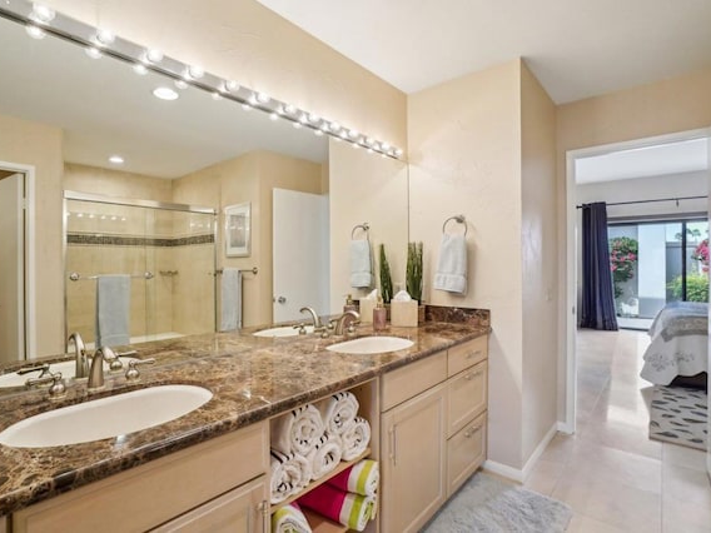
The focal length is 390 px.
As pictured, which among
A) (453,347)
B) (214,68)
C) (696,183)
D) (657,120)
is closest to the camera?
(214,68)

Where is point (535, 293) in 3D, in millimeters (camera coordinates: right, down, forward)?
(1137, 171, 2495)

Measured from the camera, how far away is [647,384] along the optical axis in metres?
4.02

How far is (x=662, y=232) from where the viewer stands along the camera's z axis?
673 centimetres

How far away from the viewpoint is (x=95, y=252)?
1.28 m

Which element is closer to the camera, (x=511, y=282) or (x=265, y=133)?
(x=265, y=133)

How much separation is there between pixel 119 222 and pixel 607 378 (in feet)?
15.7

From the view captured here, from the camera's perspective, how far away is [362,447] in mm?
1469

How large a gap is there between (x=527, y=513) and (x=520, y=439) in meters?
0.41

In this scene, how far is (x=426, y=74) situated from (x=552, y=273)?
5.45ft

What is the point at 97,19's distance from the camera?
49.9 inches

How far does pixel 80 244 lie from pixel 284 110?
1087 mm

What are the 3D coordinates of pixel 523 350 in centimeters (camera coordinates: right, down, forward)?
(98, 50, 230)

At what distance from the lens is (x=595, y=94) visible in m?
2.77

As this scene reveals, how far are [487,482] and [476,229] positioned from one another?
1471 mm

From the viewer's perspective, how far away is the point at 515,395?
2.29 meters

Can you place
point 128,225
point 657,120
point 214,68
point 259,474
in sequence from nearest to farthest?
point 259,474 → point 128,225 → point 214,68 → point 657,120

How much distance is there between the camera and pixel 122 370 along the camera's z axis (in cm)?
126

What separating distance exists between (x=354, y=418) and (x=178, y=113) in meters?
1.38

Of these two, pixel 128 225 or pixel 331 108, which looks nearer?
pixel 128 225

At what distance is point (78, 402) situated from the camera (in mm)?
1035

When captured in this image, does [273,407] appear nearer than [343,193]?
Yes

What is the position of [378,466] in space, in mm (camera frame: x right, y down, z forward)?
(87, 773, 1496)
